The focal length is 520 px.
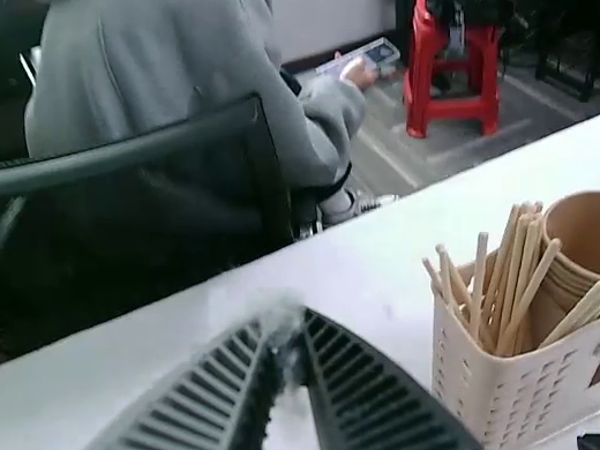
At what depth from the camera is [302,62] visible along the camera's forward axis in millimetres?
2427

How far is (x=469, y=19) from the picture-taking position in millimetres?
1703

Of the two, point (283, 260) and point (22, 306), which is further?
point (22, 306)

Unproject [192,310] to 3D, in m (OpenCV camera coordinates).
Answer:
(-0.116, 0.092, 0.568)

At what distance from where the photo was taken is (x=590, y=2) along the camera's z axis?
2201 millimetres

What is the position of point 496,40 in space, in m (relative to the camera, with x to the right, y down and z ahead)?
(0.694, -0.649, 1.807)

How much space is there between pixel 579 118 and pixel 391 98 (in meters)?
0.746

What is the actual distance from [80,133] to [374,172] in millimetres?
1272

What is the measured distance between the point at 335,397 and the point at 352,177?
1.812 m

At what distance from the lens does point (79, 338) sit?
56.2cm

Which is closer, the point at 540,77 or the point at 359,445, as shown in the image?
the point at 359,445

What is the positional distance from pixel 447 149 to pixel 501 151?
192 millimetres

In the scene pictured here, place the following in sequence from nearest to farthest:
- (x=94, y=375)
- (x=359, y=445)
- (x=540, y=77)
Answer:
1. (x=359, y=445)
2. (x=94, y=375)
3. (x=540, y=77)

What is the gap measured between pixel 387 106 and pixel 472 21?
56.3 cm

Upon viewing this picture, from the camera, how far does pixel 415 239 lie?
23.50 inches

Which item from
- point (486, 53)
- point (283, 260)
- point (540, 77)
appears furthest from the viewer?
point (540, 77)

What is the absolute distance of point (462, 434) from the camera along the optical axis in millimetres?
87

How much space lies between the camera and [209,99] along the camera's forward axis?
0.735m

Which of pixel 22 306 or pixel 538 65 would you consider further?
pixel 538 65

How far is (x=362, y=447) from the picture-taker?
0.291 ft

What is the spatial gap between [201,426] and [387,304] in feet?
1.502

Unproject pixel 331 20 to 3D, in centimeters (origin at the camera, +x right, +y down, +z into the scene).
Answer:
(14.4, -92.9, 234.6)

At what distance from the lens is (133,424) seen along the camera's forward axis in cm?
9.1
